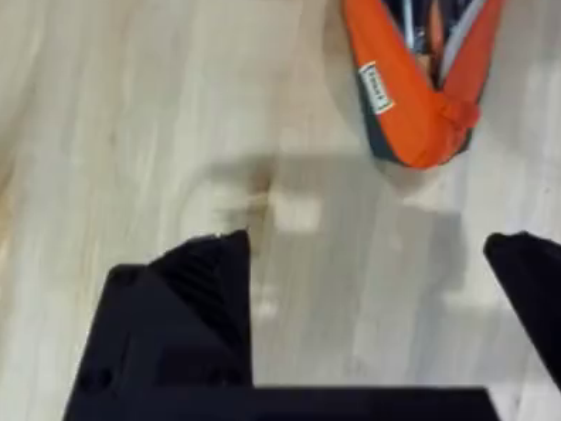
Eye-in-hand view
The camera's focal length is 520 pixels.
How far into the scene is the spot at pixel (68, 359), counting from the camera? 45.9 cm.
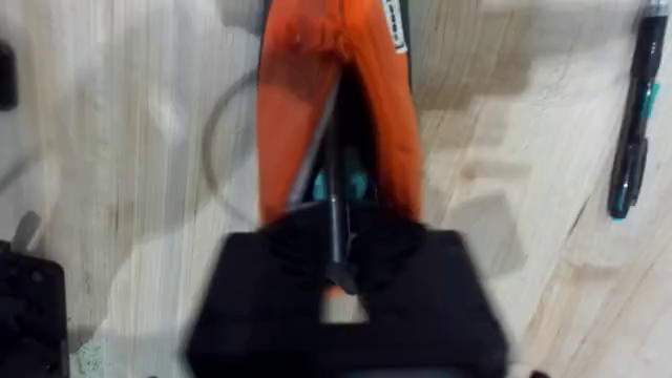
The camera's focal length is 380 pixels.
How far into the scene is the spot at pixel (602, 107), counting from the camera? 24.6 cm.
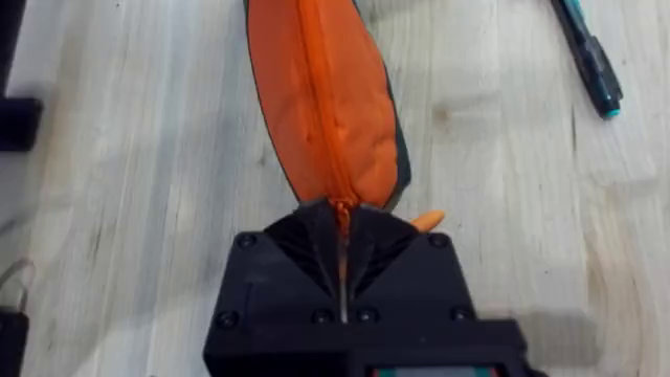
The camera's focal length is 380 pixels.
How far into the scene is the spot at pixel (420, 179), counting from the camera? 25.9 cm.
